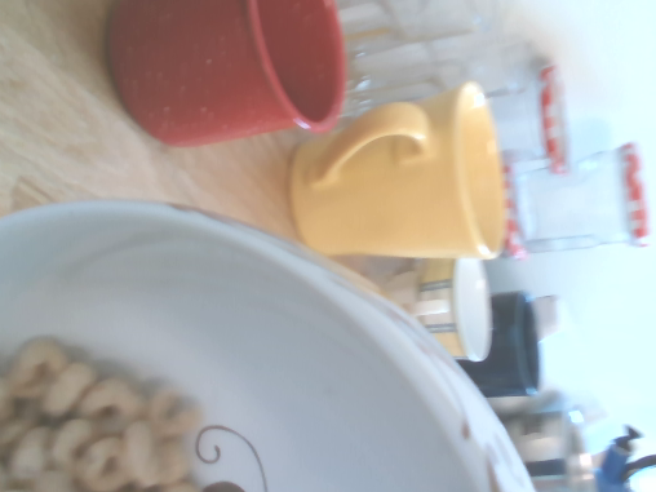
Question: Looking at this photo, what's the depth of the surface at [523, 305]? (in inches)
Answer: 24.1 in

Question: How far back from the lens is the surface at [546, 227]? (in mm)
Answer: 638 mm

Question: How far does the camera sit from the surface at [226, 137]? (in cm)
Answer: 34.6 cm

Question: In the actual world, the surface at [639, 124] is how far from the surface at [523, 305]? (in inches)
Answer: 6.6 in

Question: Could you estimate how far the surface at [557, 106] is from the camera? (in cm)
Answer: 56.1 cm

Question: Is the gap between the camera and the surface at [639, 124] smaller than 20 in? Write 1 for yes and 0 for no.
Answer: 0

